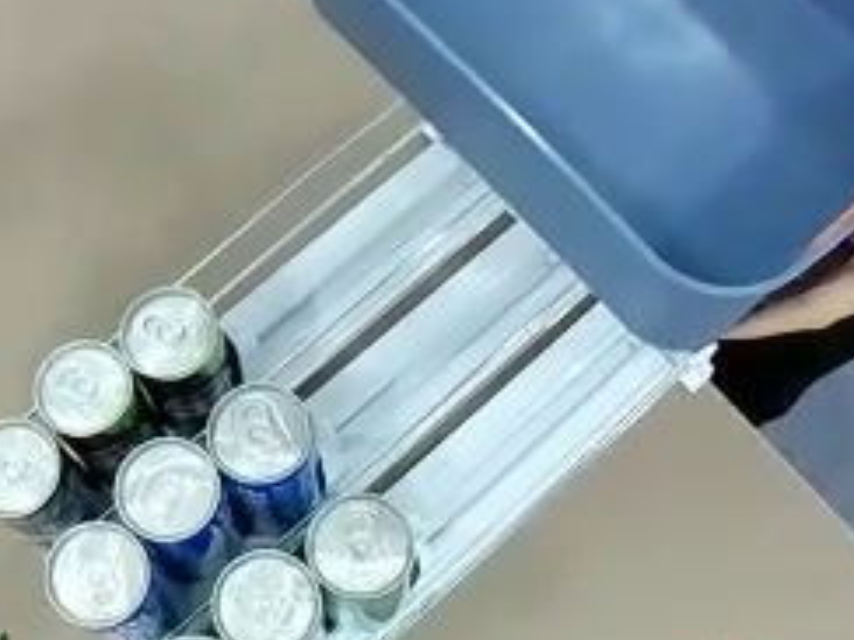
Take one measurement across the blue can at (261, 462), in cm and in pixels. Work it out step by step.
True span ~ 4.9 cm
Edge pixels: (221, 478), (316, 442)
Apparent span = sqrt((316 - 221)**2 + (478 - 442)**2) = 102 px
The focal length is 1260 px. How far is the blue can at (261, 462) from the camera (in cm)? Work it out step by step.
Depth = focal length * true span / apparent span = 1260 * 4.9 / 102 = 60.5 cm
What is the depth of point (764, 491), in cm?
72.9
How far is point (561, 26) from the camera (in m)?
0.570
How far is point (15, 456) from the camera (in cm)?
62.9
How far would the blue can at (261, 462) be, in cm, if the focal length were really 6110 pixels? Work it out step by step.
Depth = focal length * true span / apparent span = 6110 * 4.9 / 102 = 293.5 cm
